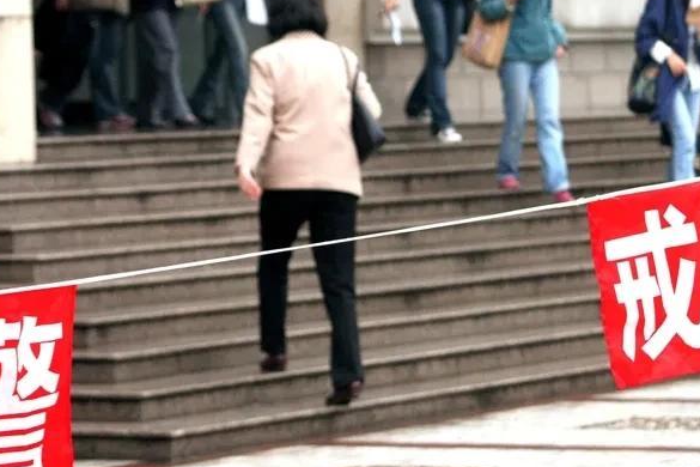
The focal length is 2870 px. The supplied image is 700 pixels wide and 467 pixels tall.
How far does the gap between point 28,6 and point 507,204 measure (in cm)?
349

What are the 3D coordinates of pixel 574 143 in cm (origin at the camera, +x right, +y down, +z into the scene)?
(149, -60, 1910)

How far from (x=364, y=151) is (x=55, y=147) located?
318cm

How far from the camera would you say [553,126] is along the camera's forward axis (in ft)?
56.3

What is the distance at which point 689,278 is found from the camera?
1280 centimetres

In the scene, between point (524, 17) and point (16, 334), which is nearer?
point (16, 334)

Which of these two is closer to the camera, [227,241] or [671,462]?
[671,462]

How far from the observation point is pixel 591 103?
22.3 meters

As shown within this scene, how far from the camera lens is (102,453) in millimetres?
12433

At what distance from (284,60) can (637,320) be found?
202cm

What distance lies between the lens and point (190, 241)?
49.3ft

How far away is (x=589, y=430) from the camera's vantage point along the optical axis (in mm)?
12996

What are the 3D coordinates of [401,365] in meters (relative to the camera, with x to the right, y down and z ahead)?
(0.25, 0.64, 14.03)

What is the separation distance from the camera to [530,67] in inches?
684

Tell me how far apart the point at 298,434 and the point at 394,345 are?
1766 mm

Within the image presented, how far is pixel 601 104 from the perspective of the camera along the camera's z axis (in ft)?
73.4

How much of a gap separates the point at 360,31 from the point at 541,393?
21.8ft

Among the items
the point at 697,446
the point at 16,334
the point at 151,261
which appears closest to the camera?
the point at 16,334

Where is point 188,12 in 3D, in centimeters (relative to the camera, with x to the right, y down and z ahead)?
(-114, -156, 2033)

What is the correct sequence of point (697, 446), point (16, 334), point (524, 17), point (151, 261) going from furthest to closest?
point (524, 17), point (151, 261), point (697, 446), point (16, 334)

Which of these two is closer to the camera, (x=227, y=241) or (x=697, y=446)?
(x=697, y=446)

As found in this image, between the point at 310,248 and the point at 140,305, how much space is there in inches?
37.9

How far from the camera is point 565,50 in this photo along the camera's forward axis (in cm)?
1805
